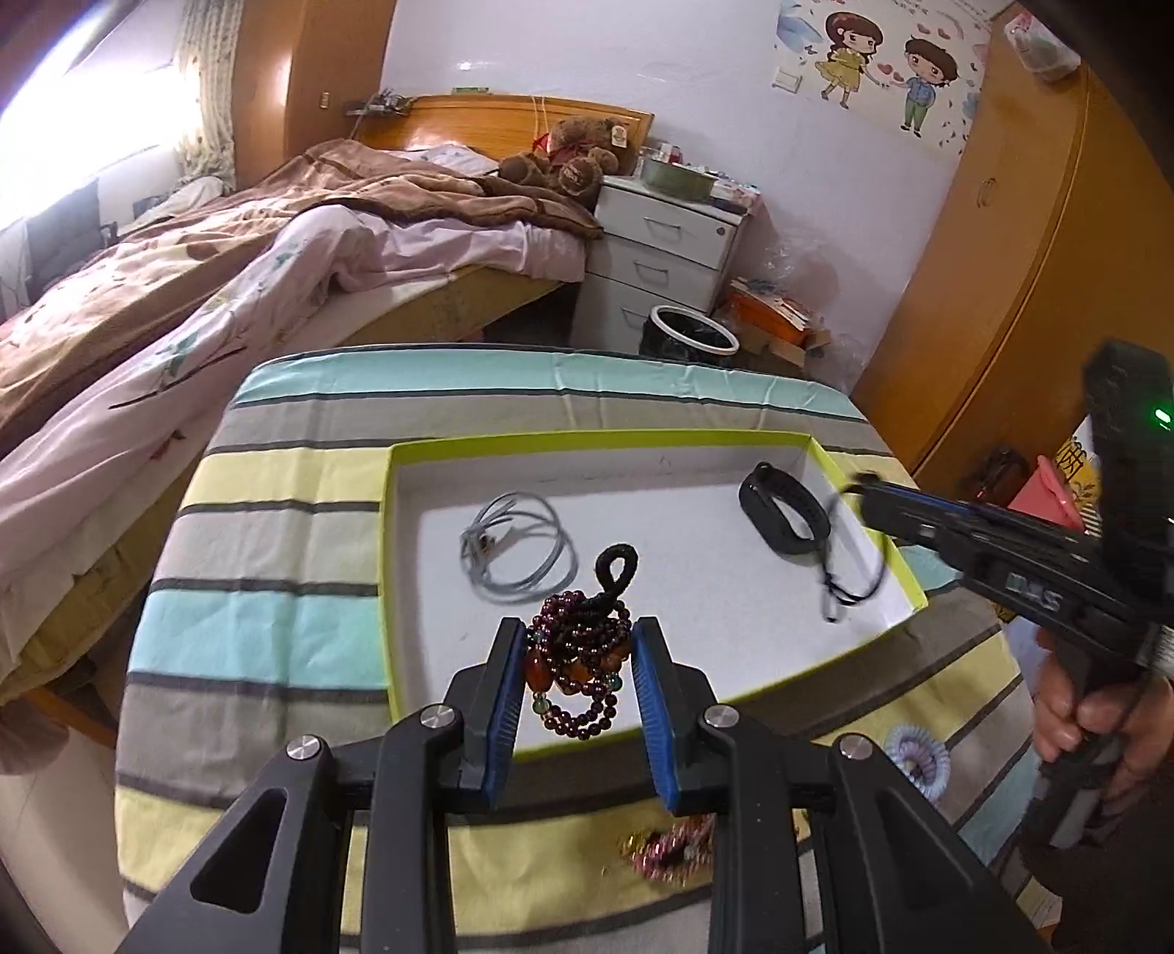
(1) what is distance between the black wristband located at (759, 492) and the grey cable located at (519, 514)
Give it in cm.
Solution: Best guess: 14.3 cm.
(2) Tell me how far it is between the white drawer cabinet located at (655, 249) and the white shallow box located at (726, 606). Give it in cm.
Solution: Just about 115.8 cm.
